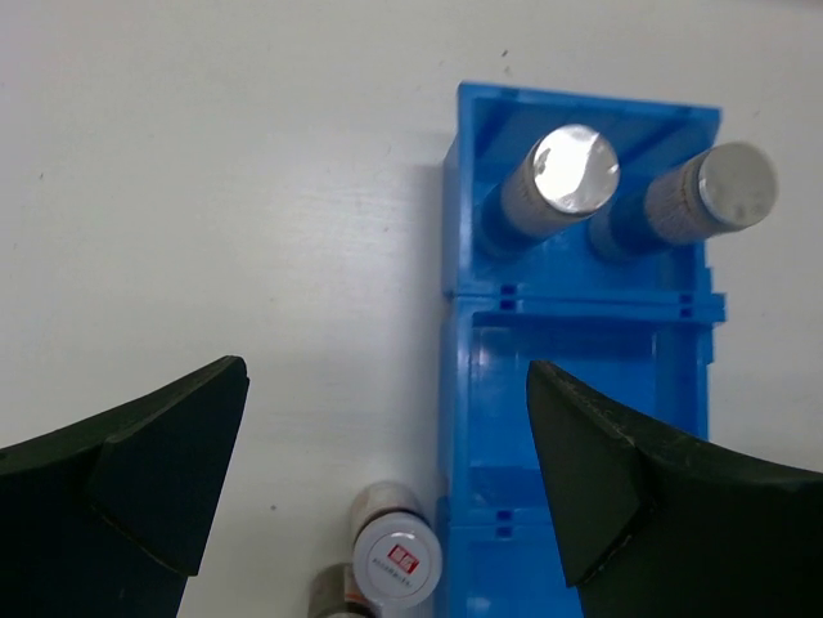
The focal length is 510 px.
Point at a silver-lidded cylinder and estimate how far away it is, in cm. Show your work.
Position in the image: (567, 177)
Endpoints: (518, 167), (574, 223)
Apparent size = √((574 - 518)² + (223 - 167)²) = 79 px
Real size ≈ 5.2 cm
Distance = focal length × real size / apparent size = 510 × 5.2 / 79 = 33.6 cm
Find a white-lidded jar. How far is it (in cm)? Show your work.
Position in the image: (399, 556)
Endpoints: (354, 546), (439, 542)
Apparent size = √((439 - 354)² + (546 - 542)²) = 85 px
Real size ≈ 5.8 cm
Distance = focal length × real size / apparent size = 510 × 5.8 / 85 = 34.8 cm
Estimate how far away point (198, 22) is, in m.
0.447
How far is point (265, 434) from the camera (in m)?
0.426
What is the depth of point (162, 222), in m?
0.429
